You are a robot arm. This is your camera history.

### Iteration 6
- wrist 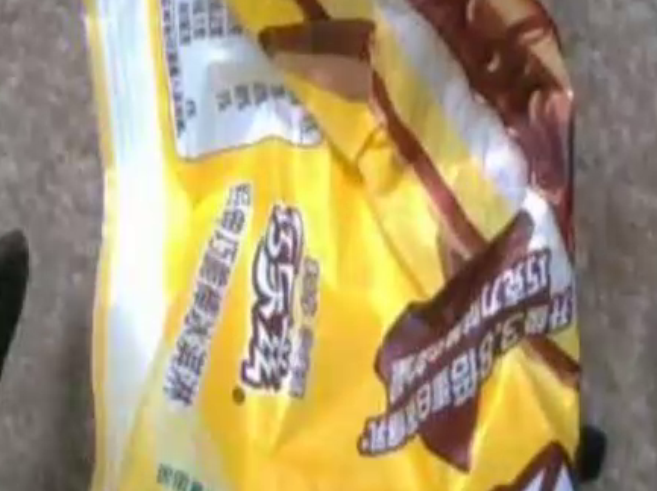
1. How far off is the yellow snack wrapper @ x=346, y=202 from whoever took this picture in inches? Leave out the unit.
5.0
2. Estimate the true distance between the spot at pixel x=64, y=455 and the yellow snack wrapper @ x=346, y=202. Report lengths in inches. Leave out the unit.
2.4
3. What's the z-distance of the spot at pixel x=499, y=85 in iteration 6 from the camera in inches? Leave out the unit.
4.5
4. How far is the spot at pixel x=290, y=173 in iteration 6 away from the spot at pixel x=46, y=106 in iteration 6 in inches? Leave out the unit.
2.2

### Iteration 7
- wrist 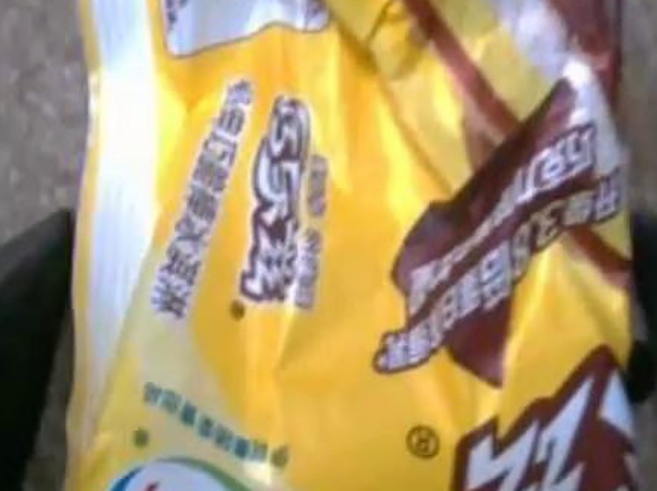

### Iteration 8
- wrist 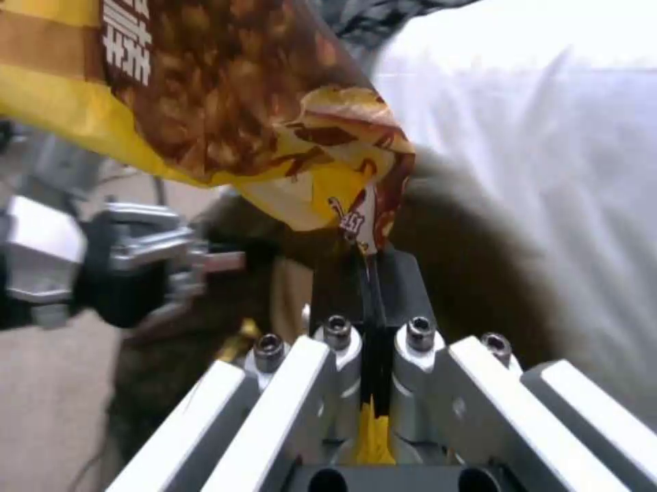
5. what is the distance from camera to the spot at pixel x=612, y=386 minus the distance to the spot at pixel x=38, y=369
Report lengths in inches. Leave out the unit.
-23.7

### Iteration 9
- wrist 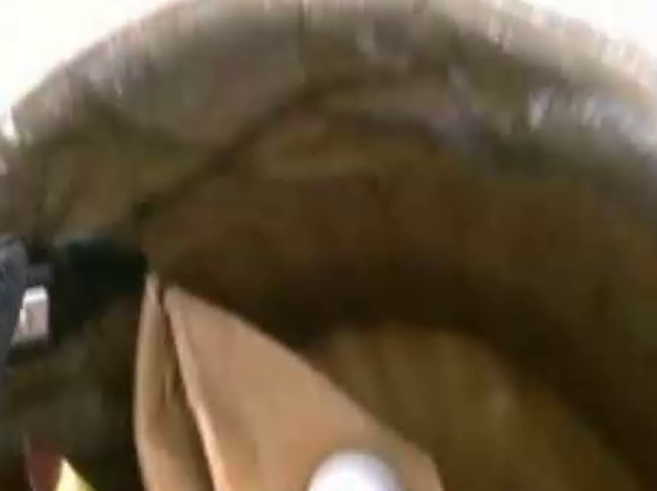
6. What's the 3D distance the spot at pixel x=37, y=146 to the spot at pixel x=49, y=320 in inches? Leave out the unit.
1.6
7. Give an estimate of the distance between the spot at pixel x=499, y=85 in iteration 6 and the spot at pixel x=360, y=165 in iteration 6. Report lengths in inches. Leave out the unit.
1.0
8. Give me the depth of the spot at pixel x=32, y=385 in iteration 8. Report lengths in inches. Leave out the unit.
34.2
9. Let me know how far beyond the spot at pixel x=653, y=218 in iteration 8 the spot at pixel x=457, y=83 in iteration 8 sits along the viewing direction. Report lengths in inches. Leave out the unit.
5.4
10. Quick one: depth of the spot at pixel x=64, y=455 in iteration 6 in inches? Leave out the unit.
5.2
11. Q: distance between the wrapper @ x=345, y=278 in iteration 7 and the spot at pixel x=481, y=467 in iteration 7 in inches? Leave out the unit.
1.1
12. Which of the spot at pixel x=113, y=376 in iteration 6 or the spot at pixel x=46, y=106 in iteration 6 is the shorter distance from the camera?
spot at pixel x=113, y=376 in iteration 6
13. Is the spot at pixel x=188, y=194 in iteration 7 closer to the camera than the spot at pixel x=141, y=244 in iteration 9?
Yes.
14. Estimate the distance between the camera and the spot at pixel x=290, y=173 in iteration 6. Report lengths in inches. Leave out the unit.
5.1
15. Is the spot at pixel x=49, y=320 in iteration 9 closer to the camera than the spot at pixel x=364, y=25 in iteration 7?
No.
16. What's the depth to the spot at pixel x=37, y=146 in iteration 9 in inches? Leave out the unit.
7.0
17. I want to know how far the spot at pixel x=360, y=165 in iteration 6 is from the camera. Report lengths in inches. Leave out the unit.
4.9
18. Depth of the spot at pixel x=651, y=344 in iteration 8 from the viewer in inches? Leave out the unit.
10.6
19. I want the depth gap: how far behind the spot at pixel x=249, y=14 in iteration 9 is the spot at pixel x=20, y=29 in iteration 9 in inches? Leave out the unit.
49.4
